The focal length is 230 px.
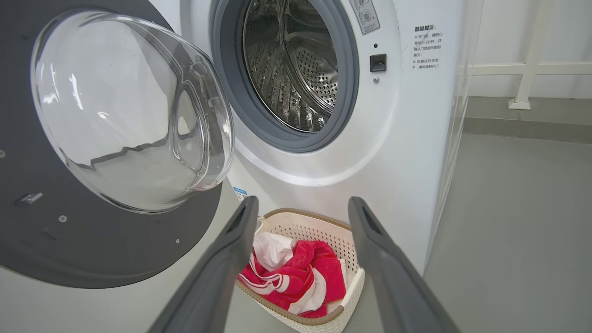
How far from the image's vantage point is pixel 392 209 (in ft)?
1.43

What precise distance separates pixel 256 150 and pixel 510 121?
100.1cm

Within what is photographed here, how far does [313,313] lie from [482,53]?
1185mm

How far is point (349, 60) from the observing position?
0.35m

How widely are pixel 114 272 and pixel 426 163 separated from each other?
46.2 cm

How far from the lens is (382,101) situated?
1.163ft

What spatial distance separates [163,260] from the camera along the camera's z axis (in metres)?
0.35

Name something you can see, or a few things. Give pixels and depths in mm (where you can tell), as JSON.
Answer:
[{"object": "basket", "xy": [345, 231]}, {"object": "white railing", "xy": [527, 69], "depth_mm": 829}]

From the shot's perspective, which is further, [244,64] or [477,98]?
[477,98]

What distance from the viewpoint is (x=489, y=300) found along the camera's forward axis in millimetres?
449

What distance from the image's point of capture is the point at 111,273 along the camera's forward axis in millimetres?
279

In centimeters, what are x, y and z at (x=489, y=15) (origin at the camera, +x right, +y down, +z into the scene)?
(77.7, -60.1, 85.5)

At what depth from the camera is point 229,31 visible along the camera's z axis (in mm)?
488

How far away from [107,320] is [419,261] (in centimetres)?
85.0

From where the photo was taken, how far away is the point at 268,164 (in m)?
0.62

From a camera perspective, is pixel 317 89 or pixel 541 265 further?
pixel 317 89

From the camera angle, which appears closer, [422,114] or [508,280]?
[422,114]

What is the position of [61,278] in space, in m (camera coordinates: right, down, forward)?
(-0.257, 0.125, 0.236)
